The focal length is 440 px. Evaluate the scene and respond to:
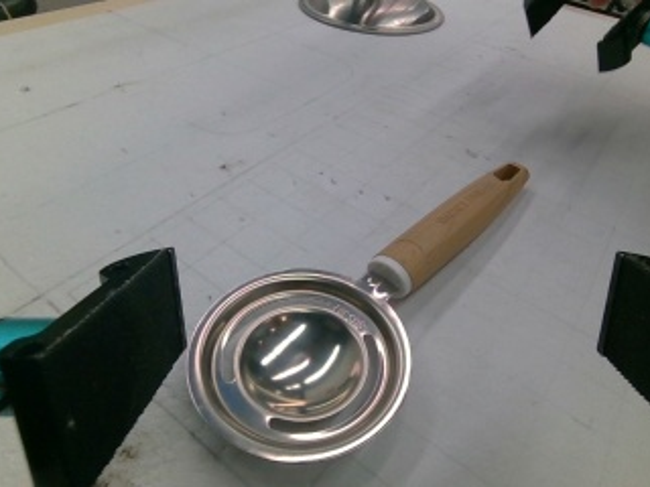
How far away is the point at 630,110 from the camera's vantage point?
331mm

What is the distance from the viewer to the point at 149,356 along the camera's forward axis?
0.08 metres

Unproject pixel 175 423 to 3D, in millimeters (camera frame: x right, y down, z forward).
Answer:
(-47, 57, 142)

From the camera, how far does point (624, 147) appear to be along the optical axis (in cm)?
29.0

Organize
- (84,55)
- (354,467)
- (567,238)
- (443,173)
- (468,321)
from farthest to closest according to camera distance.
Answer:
(84,55) > (443,173) > (567,238) > (468,321) > (354,467)

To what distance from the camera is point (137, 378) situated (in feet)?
0.25

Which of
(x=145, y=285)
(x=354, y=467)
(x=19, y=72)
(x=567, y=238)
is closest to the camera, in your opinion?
(x=145, y=285)

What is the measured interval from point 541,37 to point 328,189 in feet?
1.15

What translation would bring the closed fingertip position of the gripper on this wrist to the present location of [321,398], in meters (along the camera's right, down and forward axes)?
(-0.016, 0.044, 0.035)

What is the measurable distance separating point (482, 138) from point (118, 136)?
221mm

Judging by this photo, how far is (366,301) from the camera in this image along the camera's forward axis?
169mm

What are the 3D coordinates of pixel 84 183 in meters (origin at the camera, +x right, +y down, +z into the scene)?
(-0.119, -0.030, 0.224)

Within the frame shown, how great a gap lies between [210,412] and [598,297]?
16.9 centimetres

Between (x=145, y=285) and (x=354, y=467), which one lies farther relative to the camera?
(x=354, y=467)

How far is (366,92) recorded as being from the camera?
31.8 cm

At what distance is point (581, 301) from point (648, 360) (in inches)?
4.78

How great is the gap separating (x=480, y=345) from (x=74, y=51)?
1.127 feet

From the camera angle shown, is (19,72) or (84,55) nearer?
(19,72)

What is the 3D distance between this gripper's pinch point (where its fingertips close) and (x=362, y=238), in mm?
96

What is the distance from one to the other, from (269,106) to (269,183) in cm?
8.5

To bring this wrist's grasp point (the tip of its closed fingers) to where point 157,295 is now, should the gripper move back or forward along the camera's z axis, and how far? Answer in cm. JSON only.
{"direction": "back", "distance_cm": 2.7}

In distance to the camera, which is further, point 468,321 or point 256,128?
point 256,128

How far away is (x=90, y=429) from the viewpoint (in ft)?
0.21

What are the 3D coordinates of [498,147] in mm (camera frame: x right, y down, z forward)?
(111, -62, 276)

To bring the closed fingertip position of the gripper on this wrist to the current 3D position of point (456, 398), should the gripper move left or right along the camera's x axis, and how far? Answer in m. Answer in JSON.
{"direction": "right", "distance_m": 0.031}

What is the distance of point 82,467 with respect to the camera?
2.47 inches

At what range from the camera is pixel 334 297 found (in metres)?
0.17
